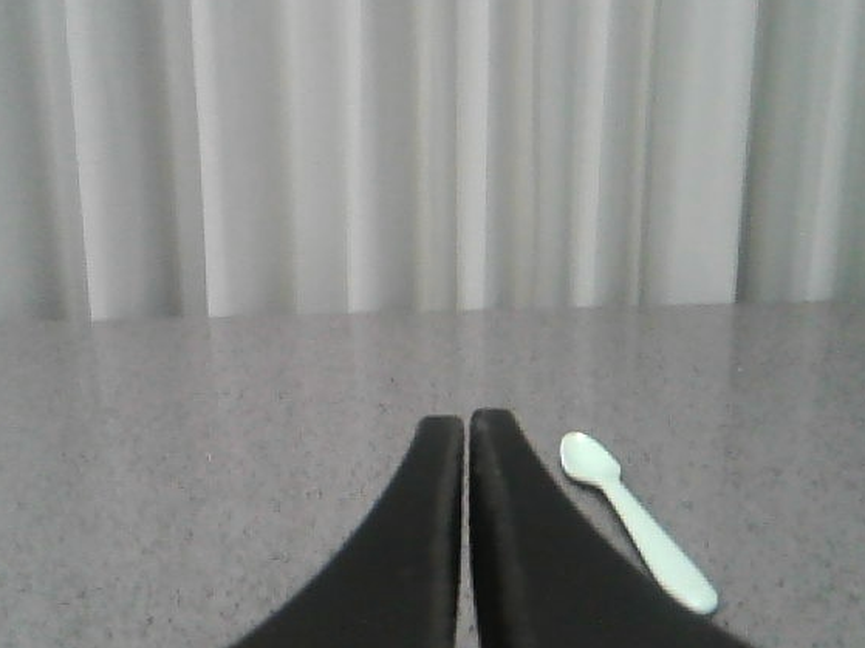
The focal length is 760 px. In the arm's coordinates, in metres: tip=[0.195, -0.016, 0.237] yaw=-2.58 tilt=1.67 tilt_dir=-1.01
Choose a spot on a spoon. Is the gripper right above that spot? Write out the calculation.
Spoon: pixel (636, 517)
Where the gripper would land: below the image
Error right in the image ≈ 0.097 m
Error up in the image ≈ 0.238 m
Image right, in the arm's axes = (cos(yaw), sin(yaw)) = (cos(-2.58), sin(-2.58)) = (-0.846, -0.533)
Image up, in the arm's axes = (-sin(yaw), cos(yaw)) = (0.533, -0.846)
Move = error right · image right + error up · image up = 0.097 · (-0.846, -0.533) + 0.238 · (0.533, -0.846) = (0.045, -0.253) m
New position = tip + move = (0.195, -0.016) + (0.045, -0.253) = (0.240, -0.269) m
Length of the move = √(0.045² + (-0.253)²) = 0.257 m
Lined up (within 0.02 m)? 0.257 ≥ 0.02, so no
